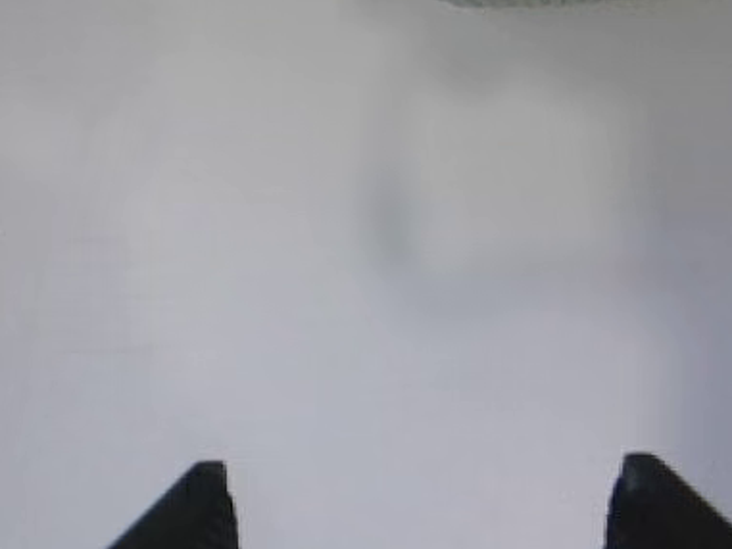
How far into the scene is the surface at [298, 471], counting from the camera? Give it in cm. Number only.
35.9
Tell me the distance from the camera to the surface at [606, 139]. Give it in cm. Number only.
32.8
Tell me how far it is between the surface at [135, 192] and the surface at [606, 139]. Give it in cm. Number only.
17.8
Camera distance of the surface at [540, 404]? Give it in cm. Number only.
33.7
What's the z-distance of the surface at [16, 279] from the camera? Give it in cm. Number only.
38.1
